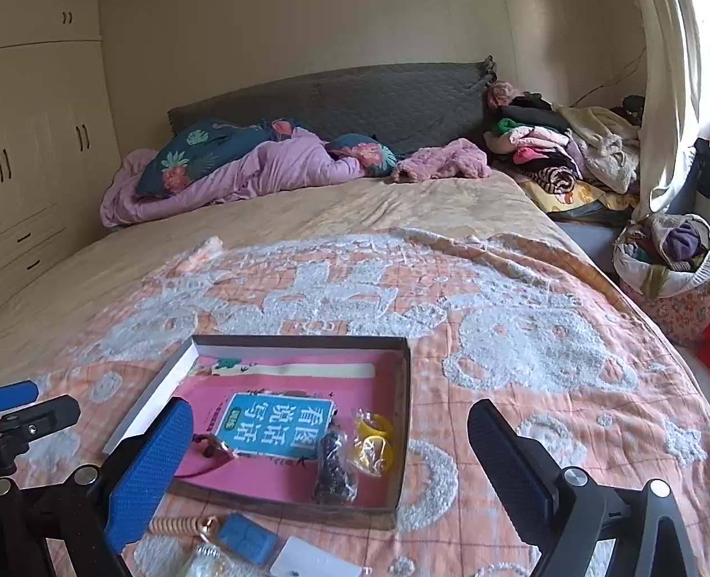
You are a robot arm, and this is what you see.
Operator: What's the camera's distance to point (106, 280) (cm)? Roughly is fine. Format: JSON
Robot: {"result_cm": 86}
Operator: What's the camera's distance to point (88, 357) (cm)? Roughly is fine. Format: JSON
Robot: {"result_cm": 48}
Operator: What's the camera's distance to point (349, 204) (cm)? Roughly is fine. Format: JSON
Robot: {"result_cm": 117}
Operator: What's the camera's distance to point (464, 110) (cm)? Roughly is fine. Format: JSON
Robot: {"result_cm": 178}
